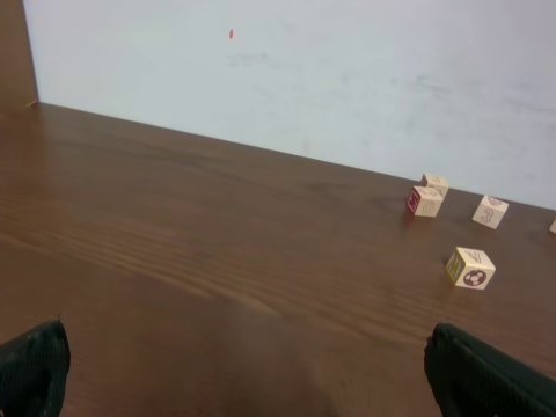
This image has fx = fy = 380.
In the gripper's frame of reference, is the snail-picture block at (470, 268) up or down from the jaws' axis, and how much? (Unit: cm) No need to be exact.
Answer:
down 14
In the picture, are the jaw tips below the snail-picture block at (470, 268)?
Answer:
yes
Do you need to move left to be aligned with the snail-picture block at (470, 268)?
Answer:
no
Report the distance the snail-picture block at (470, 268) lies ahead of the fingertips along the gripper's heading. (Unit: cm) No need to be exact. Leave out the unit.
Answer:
24
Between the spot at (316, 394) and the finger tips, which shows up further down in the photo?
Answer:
the spot at (316, 394)
